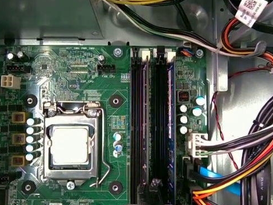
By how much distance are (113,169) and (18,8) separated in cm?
14.3

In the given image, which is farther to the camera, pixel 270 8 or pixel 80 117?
pixel 80 117

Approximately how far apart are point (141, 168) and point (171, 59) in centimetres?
9.5

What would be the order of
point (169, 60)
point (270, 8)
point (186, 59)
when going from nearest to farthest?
point (270, 8)
point (169, 60)
point (186, 59)

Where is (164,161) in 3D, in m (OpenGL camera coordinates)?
(0.024, -0.050, -0.186)

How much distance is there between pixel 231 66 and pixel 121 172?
14.4 centimetres

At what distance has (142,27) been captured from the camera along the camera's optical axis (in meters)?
0.193

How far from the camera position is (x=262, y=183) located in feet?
0.461

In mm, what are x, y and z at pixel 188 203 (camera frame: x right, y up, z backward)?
(43, -83, -178)

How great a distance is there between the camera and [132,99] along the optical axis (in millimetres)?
193

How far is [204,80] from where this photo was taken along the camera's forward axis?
199 mm

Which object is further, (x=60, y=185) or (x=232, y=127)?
(x=232, y=127)

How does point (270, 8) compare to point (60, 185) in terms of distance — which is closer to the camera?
point (270, 8)

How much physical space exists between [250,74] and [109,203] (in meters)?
0.181

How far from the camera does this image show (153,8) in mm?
212

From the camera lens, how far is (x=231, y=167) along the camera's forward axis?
0.204 metres

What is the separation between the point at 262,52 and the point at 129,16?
0.367 feet

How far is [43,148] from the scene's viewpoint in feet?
0.611

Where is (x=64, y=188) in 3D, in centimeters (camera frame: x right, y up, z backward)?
(-6.2, -7.5, -18.9)

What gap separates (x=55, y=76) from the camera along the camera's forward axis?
0.195 meters

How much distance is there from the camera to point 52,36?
198 millimetres

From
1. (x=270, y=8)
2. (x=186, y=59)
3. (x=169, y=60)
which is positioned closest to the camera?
(x=270, y=8)

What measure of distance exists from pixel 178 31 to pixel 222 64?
0.165ft
